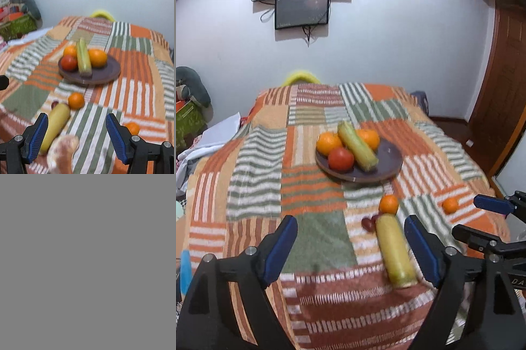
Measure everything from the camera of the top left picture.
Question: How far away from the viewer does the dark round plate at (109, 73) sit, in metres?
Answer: around 0.317 metres

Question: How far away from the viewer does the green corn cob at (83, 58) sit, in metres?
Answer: around 0.288 metres

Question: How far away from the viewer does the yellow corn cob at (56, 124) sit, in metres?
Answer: around 0.197 metres

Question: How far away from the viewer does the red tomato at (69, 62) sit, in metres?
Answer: around 0.296 metres

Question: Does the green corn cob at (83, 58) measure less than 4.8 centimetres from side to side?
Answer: yes

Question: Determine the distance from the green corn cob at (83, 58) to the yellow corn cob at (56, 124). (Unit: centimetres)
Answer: around 17.6 centimetres

